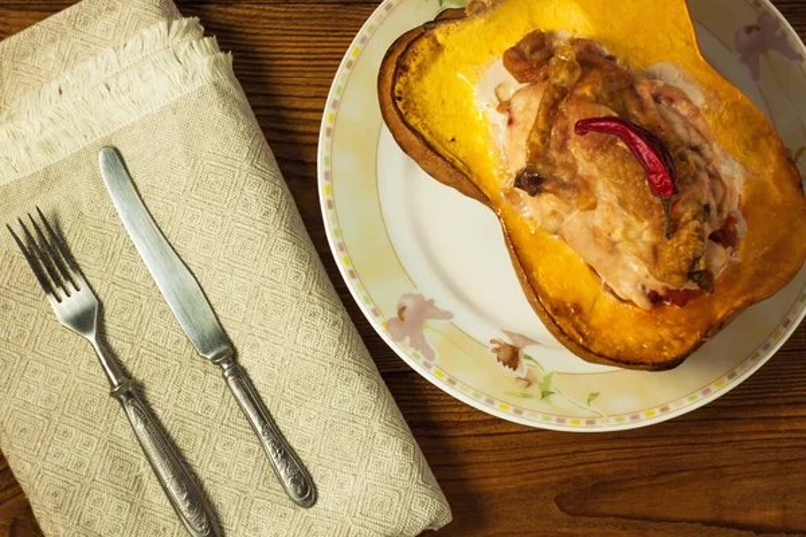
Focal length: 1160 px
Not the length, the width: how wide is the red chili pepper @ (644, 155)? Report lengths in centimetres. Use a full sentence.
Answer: To grasp the red chili pepper @ (644, 155), the gripper must open about 1.3 centimetres.
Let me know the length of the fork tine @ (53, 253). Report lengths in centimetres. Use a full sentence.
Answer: The longest visible dimension of the fork tine @ (53, 253) is 4.8 centimetres.
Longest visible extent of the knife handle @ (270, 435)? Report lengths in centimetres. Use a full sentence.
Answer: Measured end to end, the knife handle @ (270, 435) is approximately 8.9 centimetres.
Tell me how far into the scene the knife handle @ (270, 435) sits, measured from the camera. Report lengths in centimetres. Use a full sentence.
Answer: Relative to the camera, the knife handle @ (270, 435) sits at a depth of 60.6 centimetres.
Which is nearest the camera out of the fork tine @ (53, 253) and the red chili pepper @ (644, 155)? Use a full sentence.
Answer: Between the fork tine @ (53, 253) and the red chili pepper @ (644, 155), the one that comes first in depth is the red chili pepper.
